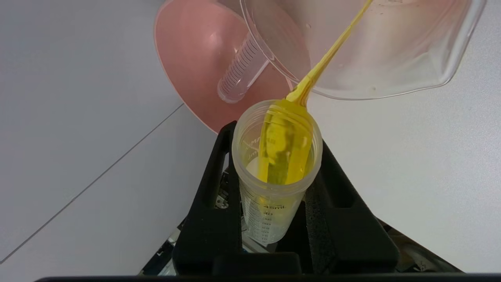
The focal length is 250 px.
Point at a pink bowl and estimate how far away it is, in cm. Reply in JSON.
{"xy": [200, 30], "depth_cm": 23.8}
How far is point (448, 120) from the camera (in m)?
0.201
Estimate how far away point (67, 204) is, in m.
0.329
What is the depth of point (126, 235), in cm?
47.3
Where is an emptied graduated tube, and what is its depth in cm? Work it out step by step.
Location: (249, 63)
Edges: (231, 63), (256, 78)
Apparent size = √((256 - 231)² + (78 - 63)²) = 29 px
Physical size ≈ 2.7 cm
Distance from the camera = focal length × physical size / apparent size = 250 × 2.7 / 29 = 23.3 cm
